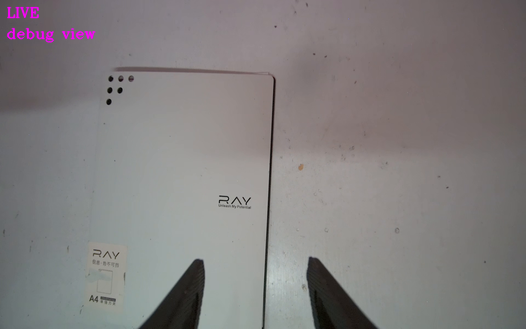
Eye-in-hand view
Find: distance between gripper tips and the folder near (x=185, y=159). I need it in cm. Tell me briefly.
About 19.1 cm.
